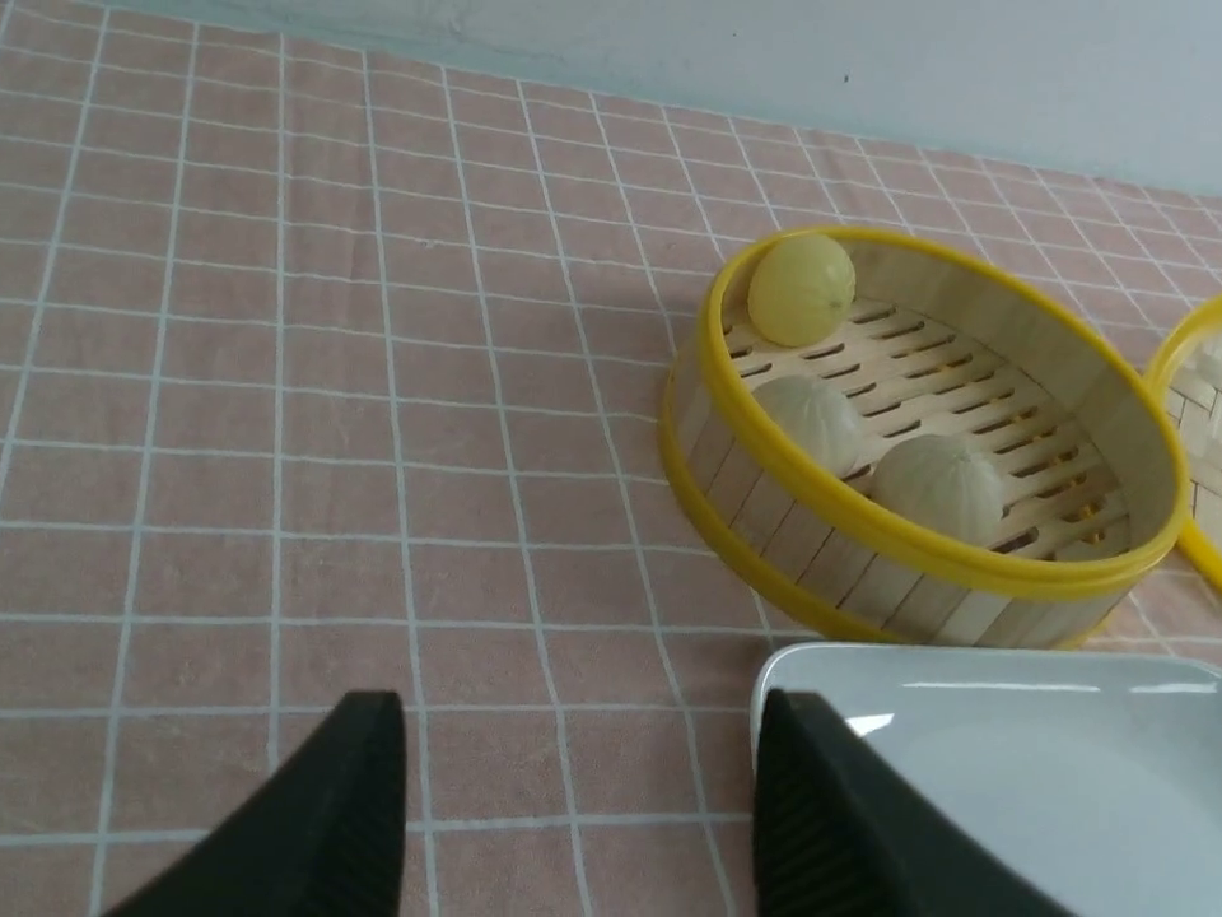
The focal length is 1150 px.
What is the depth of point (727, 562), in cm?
46.8
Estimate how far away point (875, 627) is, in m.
0.457
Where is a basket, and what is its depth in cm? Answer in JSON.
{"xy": [955, 358], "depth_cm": 57.8}
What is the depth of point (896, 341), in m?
0.574
